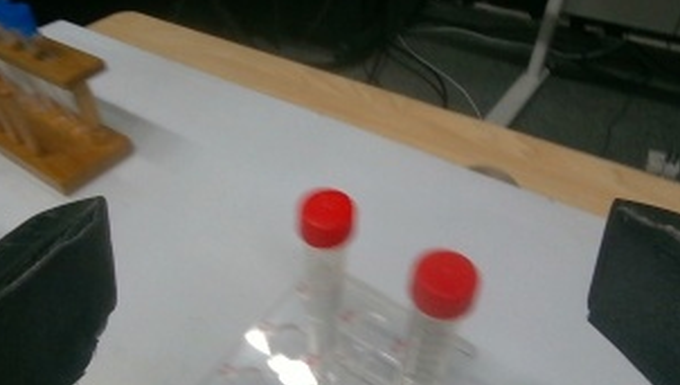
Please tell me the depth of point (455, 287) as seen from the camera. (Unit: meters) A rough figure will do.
0.15 m

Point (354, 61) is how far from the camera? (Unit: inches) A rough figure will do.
69 in

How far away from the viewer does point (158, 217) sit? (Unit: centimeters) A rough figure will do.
34 cm

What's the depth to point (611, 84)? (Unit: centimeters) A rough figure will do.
166 cm

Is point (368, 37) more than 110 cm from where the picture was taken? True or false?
True

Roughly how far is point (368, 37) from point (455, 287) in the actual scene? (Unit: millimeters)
1648 mm

